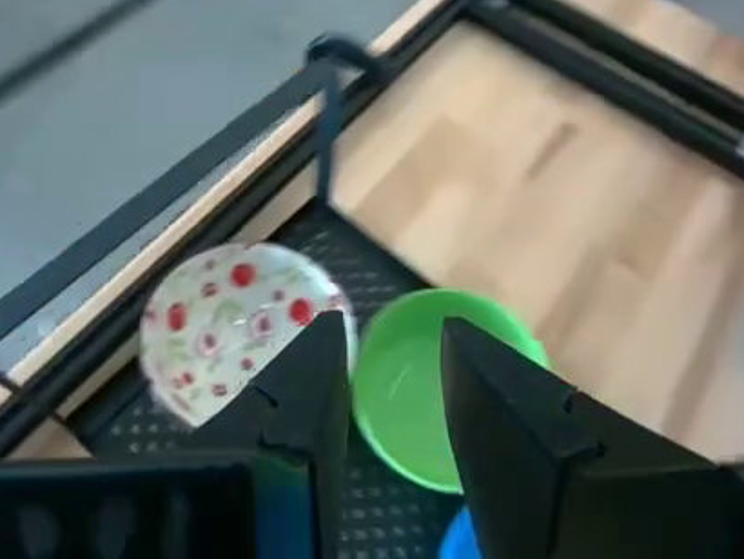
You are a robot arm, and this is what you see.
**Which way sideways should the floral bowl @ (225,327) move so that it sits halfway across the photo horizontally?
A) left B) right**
B) right

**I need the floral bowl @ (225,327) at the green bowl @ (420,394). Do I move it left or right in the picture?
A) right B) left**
A) right

